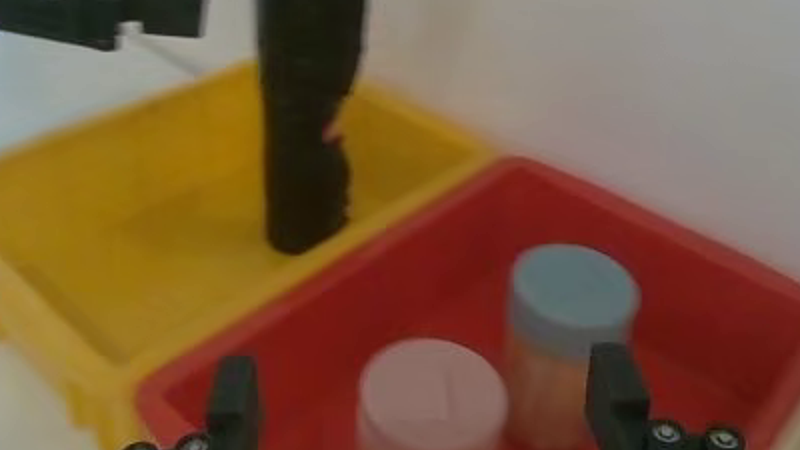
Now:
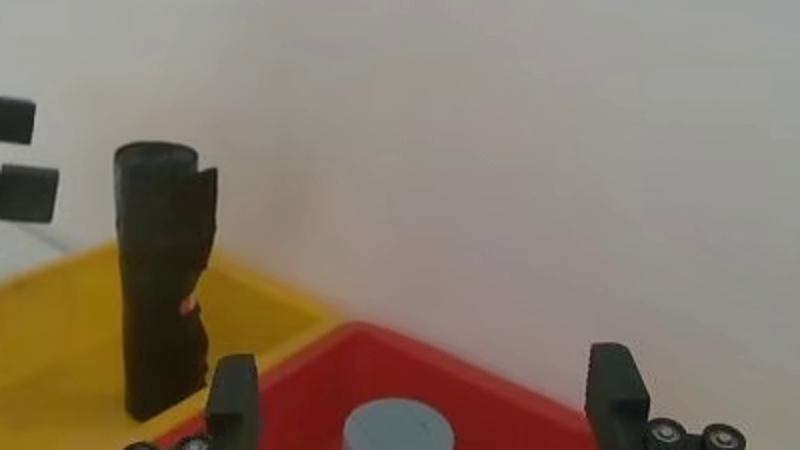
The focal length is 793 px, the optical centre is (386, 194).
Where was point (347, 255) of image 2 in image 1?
[505, 81]
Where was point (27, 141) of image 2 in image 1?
out of view
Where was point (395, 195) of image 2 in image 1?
[568, 13]
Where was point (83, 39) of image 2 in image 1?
out of view
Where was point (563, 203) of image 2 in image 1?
[784, 25]
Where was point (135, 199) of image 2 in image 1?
[277, 14]
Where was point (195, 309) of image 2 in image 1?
[338, 137]
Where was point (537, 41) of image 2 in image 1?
out of view
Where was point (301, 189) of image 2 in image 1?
[455, 5]
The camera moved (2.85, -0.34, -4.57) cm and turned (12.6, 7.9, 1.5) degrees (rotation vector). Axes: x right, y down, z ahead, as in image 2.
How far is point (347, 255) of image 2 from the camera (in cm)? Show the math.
Match in image 1: (505, 81)
Lens distortion: small
Corrected for the turn = (505, 81) rotated by (-12.6, -7.9, -1.5) degrees = (393, 255)
Parallax in x = 393 - 347 = 46 px
Pixels from centre = 393 - 386 = 7 px
Depth = (focal length × move right - pixels from centre × move ahead) / parallax = (793 × 2.85 - 7 × (-4.57)) / 46 = (2260.05 - (-31.99)) / 46 = 2292.04 / 46 = 49.8 cm
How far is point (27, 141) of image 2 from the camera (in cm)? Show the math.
Match in image 1: out of view, so can't triangulate
Depth by eye ≈ 33.5 cm
